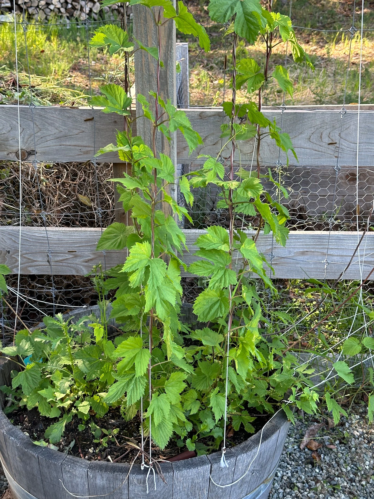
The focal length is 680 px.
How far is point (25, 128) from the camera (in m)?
1.744
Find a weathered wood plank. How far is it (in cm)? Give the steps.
Position in the image: (264, 457)
Edges: (250, 493), (274, 424)
Size in pixels = sqrt((274 - 250)**2 + (493 - 424)**2) = 73 px
Real size ~ 15.4 cm
Distance = focal length * real size / size in pixels = 680 * 15.4 / 73 = 143.5 cm
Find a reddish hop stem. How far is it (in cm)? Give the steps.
Position in the image: (262, 88)
Edges: (257, 177), (271, 4)
Size in pixels = sqrt((271 - 257)**2 + (177 - 4)**2) = 174 px
Real size ~ 39.3 cm
Distance = focal length * real size / size in pixels = 680 * 39.3 / 174 = 153.6 cm
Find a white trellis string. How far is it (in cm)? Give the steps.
Position in the image: (226, 390)
Edges: (223, 466), (230, 285)
Size in pixels = sqrt((230 - 223)**2 + (466 - 285)**2) = 181 px
Real size ~ 36.2 cm
Distance = focal length * real size / size in pixels = 680 * 36.2 / 181 = 136.0 cm
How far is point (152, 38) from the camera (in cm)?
147.3
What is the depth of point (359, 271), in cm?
188.4
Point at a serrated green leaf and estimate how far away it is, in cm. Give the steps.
Position in the image: (137, 262)
Edges: (131, 286), (145, 241)
Size in pixels = sqrt((145 - 131)**2 + (286 - 241)**2) = 47 px
Real size ~ 8.4 cm
Distance = focal length * real size / size in pixels = 680 * 8.4 / 47 = 121.5 cm
